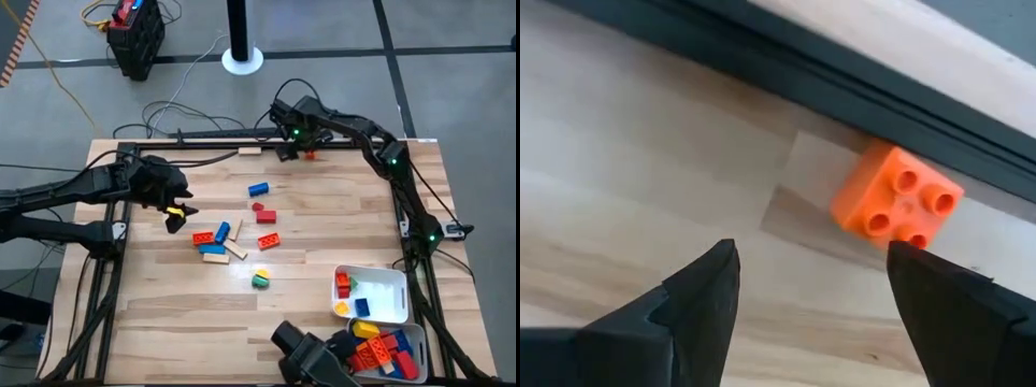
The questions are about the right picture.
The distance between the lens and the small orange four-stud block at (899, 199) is 11.9 cm.
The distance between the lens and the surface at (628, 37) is 11.0 cm.
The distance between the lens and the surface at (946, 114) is 11.4 cm.
